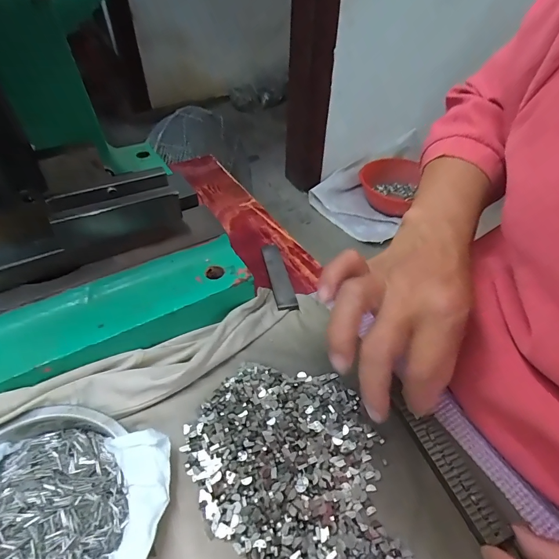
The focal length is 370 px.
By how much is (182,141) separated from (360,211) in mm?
919

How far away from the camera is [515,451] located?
230mm

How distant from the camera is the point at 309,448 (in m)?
0.239

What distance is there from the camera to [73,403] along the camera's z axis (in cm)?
23.6

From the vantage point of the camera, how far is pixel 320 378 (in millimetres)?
278

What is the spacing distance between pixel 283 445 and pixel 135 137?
2525mm

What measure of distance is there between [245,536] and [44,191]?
249 mm

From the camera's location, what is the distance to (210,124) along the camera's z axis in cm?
112.4

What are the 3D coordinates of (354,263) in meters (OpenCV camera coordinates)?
(0.046, -0.010, 0.227)

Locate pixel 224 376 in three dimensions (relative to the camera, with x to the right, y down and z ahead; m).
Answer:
(-0.040, 0.071, 0.275)

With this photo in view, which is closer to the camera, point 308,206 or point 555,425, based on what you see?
point 555,425

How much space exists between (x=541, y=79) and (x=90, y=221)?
30.4 cm

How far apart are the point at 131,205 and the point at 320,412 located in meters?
0.194

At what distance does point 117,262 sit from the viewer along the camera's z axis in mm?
277

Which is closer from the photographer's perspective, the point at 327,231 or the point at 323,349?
the point at 323,349

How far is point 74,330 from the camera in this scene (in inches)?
9.74

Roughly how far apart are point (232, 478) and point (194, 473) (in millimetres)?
25

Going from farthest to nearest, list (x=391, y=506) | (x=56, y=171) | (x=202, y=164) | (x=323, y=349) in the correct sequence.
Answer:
(x=202, y=164)
(x=323, y=349)
(x=56, y=171)
(x=391, y=506)

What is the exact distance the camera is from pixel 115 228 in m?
0.264

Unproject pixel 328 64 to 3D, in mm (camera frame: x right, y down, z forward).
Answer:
(186, -817, 1417)

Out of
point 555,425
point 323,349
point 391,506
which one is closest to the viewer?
point 555,425

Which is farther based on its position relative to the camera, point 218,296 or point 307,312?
point 307,312

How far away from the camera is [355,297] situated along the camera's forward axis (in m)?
0.202
